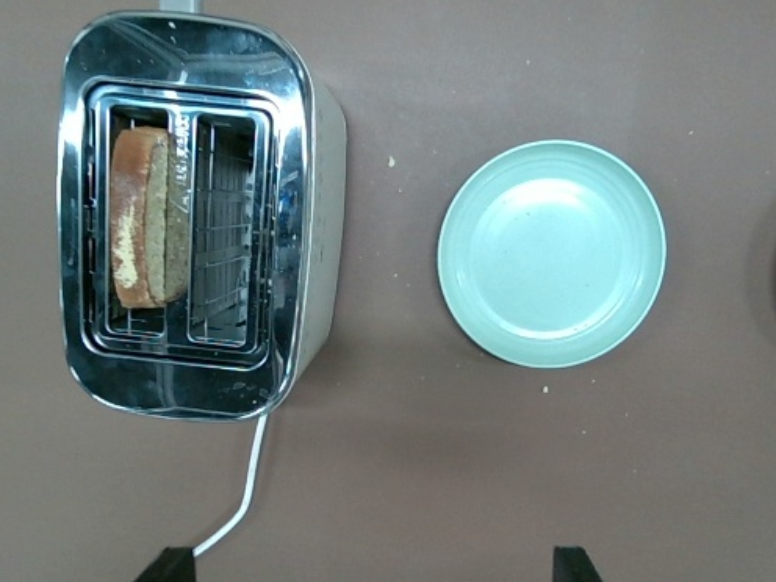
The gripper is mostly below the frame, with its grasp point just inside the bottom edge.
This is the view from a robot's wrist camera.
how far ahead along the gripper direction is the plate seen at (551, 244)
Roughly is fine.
It's 39 cm.

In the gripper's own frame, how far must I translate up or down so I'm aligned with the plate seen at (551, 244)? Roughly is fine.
Move 11 cm up.

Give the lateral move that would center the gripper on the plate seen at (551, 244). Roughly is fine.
It's 13 cm right.

